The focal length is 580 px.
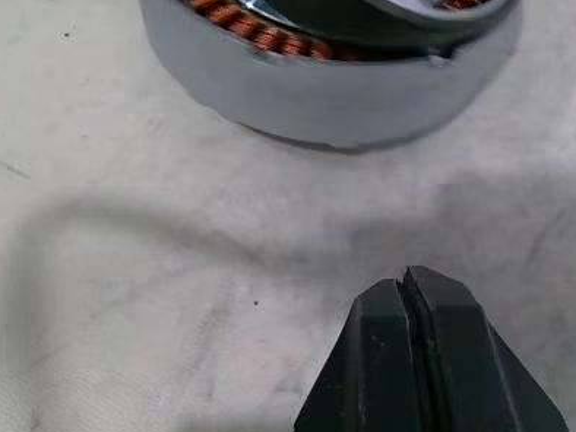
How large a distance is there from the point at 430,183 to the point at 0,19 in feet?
0.388

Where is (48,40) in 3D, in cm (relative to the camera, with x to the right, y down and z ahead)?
(-6.0, -4.5, 15.7)

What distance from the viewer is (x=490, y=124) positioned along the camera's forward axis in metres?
0.140

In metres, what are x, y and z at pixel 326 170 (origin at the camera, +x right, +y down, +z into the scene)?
(0.009, -0.011, 0.136)

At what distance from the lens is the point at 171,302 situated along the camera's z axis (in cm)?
12.3

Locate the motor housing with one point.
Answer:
[329,79]

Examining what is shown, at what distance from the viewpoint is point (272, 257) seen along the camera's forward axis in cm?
12.6

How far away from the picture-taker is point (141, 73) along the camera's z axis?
0.493 ft

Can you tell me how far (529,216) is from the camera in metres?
0.128

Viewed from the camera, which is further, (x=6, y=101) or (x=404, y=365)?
(x=6, y=101)

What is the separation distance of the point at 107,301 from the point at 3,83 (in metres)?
0.065

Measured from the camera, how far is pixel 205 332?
0.392ft

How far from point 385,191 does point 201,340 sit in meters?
0.052

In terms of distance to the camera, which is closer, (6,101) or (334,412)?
(334,412)

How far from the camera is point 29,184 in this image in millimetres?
138

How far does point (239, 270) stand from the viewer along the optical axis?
12.5 centimetres

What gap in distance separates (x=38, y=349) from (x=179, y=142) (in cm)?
5.5

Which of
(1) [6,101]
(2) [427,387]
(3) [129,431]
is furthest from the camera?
(1) [6,101]
